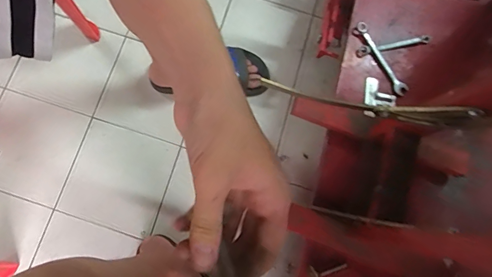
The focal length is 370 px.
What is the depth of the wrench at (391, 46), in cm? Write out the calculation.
Edge pixels: (355, 52), (430, 37)
Real size across the view ~ 14.0 cm
Size in pixels = sqrt((430 - 355)**2 + (52 - 37)**2) = 76 px
Distance = focal length * real size / size in pixels = 370 * 14.0 / 76 = 68.2 cm
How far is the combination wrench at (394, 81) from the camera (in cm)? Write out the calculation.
Edge pixels: (357, 25), (404, 95)
Real size across the view ~ 15.3 cm
Size in pixels = sqrt((404 - 357)**2 + (95 - 25)**2) = 84 px
Distance = focal length * real size / size in pixels = 370 * 15.3 / 84 = 67.4 cm
